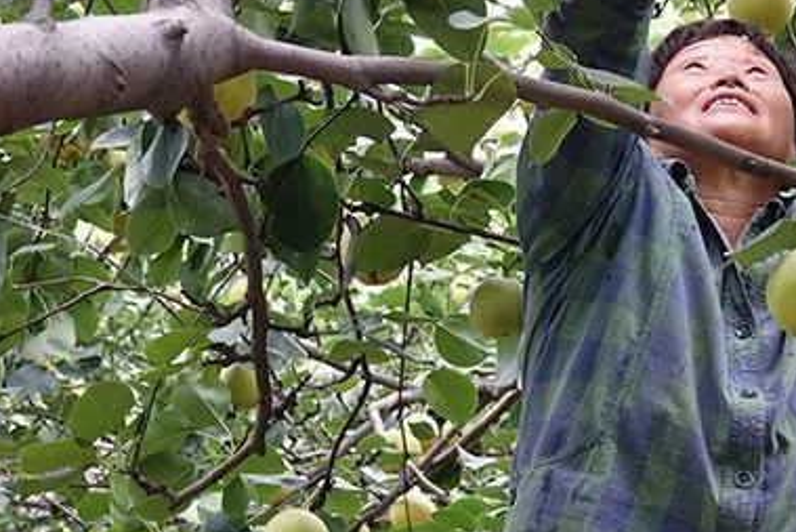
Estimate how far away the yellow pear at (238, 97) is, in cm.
154.1
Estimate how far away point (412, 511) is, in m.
2.482
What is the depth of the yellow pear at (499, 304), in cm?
202.9
